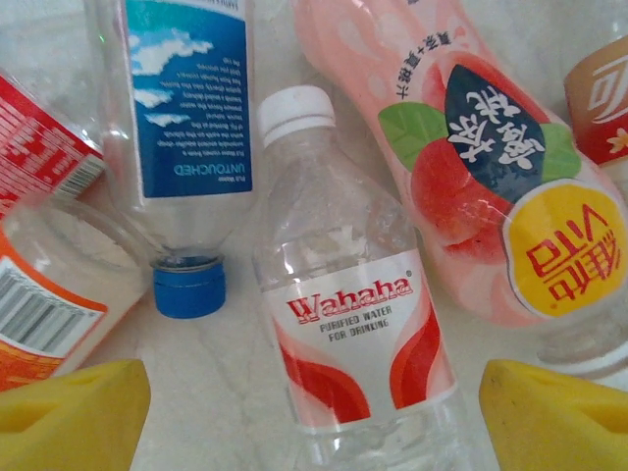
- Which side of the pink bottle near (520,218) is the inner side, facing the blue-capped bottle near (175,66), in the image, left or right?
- Left
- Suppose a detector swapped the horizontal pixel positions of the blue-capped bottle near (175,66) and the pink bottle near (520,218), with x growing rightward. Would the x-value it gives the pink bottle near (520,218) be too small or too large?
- Too small
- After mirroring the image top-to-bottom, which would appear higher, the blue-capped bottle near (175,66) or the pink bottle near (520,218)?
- The pink bottle
